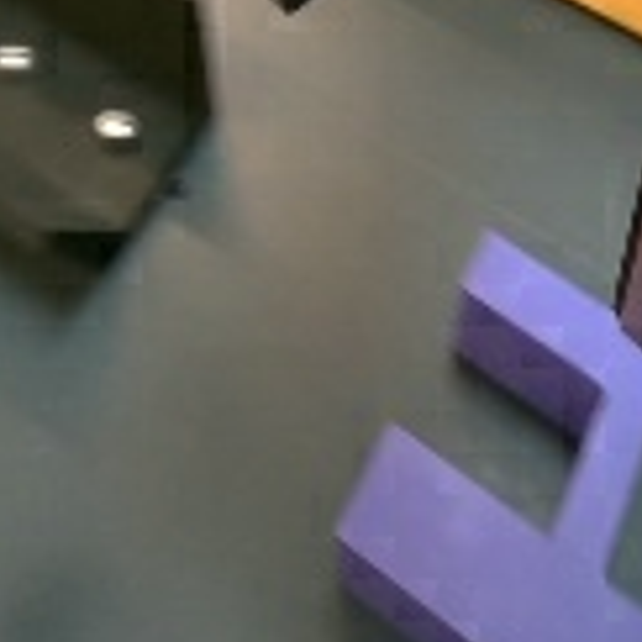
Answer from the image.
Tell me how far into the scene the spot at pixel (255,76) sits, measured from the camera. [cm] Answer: about 33.7 centimeters
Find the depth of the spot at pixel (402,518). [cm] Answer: about 22.9 centimeters
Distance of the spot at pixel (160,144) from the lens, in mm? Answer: about 316 millimeters
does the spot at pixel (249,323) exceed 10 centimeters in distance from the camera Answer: yep
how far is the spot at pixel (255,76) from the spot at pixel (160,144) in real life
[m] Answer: about 0.047 meters
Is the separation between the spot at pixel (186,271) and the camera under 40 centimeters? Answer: yep
